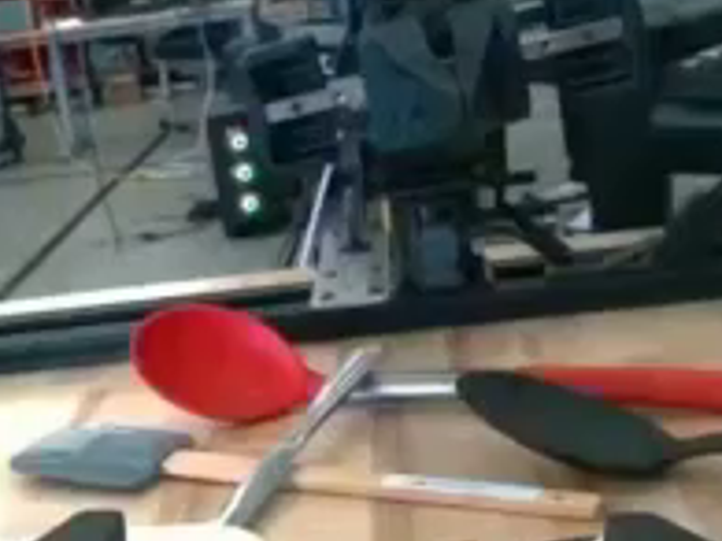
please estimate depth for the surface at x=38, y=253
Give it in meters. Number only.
3.173
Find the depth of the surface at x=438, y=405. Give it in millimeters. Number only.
489
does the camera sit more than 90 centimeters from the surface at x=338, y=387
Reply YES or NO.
NO
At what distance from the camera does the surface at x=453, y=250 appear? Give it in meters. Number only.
0.635
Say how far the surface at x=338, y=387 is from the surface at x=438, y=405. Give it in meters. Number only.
0.043
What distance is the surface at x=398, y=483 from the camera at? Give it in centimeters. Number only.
43.1
